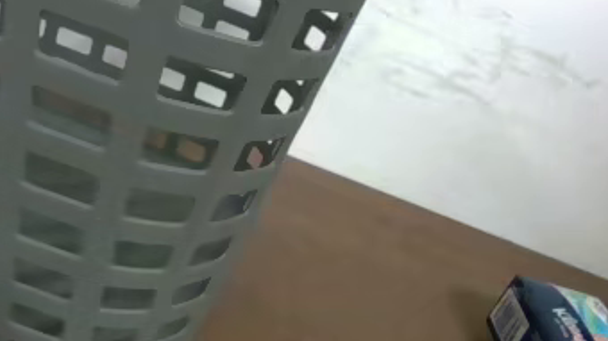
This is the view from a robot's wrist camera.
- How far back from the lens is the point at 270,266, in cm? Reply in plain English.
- The range from the camera to the point at 270,266 is 43.7 cm.
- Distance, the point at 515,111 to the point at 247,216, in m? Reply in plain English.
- The point at 247,216 lies at a distance from the point at 515,111 of about 0.454 m.
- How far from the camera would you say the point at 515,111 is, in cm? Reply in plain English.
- The camera is separated from the point at 515,111 by 59.7 cm.
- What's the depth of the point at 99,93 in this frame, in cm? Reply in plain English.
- From where the picture was taken, the point at 99,93 is about 16.4 cm away.
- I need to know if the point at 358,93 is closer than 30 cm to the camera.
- no
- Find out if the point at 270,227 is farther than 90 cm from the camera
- no
